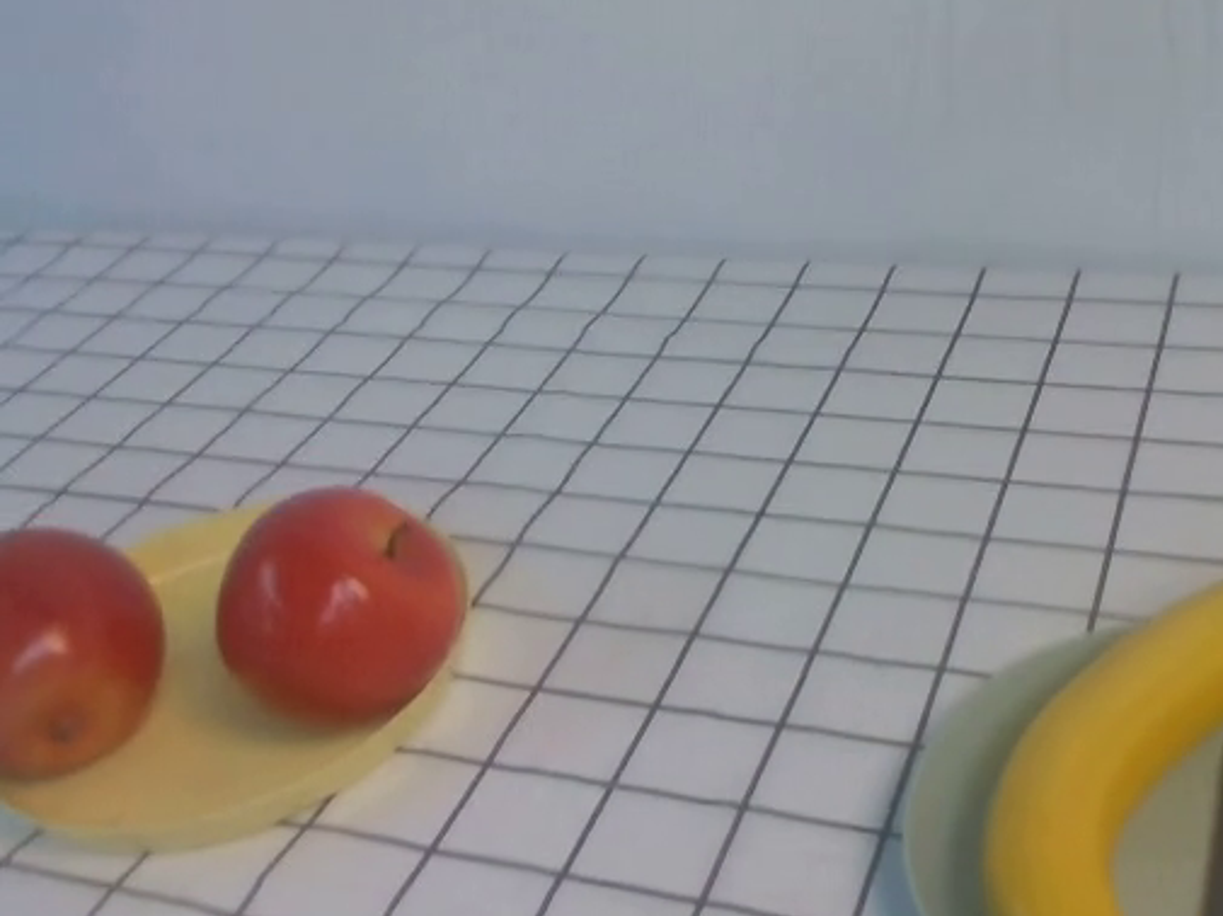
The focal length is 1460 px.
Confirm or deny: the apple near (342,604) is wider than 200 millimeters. no
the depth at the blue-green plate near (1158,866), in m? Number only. 0.441
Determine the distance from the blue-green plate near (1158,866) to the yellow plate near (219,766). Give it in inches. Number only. 13.2
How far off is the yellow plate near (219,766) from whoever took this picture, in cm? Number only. 54.2
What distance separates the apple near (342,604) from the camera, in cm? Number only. 49.0
